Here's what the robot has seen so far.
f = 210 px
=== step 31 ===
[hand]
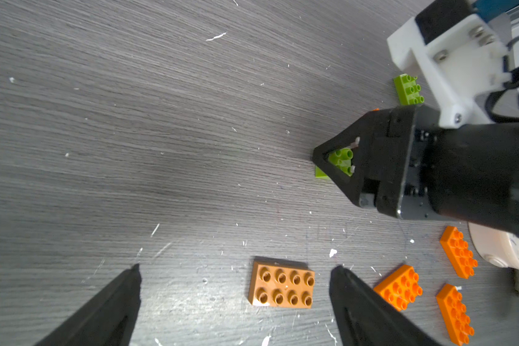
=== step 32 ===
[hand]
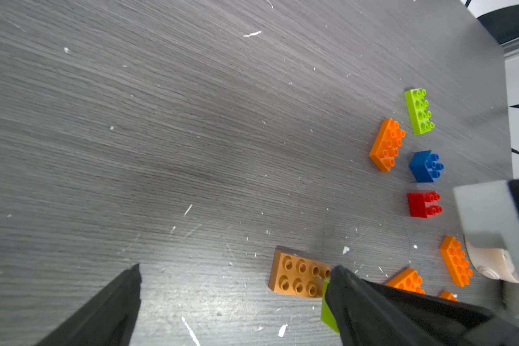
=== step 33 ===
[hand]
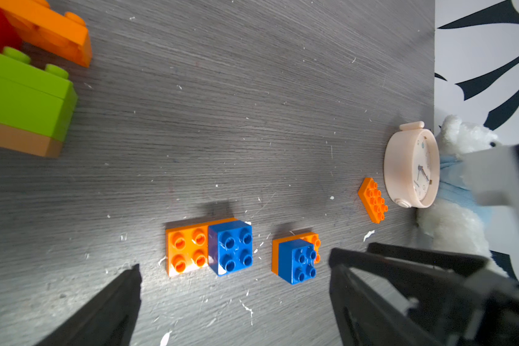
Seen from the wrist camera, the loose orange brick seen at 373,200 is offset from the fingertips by 21.0 centimeters right.
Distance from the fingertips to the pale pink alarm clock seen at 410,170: 35.1 centimeters.
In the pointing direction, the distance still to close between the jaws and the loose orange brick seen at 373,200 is 18.7 centimeters.
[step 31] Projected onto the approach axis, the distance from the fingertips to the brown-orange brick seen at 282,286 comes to 5.9 centimeters.
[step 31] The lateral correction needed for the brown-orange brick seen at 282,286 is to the right.
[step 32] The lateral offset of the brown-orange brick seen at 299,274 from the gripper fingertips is 6.4 centimeters right.
